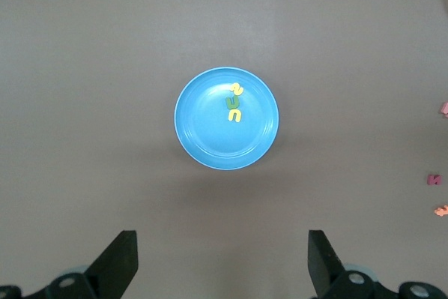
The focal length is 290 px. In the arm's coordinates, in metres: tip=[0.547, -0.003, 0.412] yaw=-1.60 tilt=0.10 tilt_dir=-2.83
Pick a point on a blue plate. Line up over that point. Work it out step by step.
Blue plate: at (227, 119)
Spot straight below the gripper: (229, 120)
Gap right in the image ≈ -0.005 m
Gap up in the image ≈ 0.002 m
Image right, in the arm's axes = (cos(yaw), sin(yaw)) = (cos(-1.60), sin(-1.60)) = (-0.029, -1.000)
Image up, in the arm's axes = (-sin(yaw), cos(yaw)) = (1.000, -0.029)
Move = gap right × image right + gap up × image up = -0.005 × (-0.029, -1.000) + 0.002 × (1.000, -0.029) = (0.002, 0.005) m
Goal = tip + move = (0.547, -0.003) + (0.002, 0.005) = (0.549, 0.002) m
Length of the move = √(0.002² + 0.005²) = 0.005 m
Lined up to begin with (within 0.02 m)? 0.005 < 0.02, so yes
